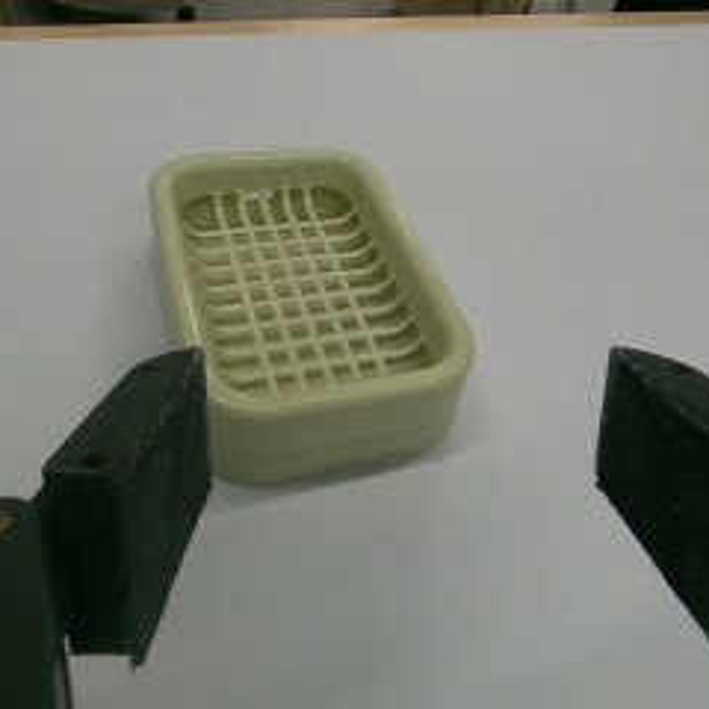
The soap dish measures 8.5 cm across.
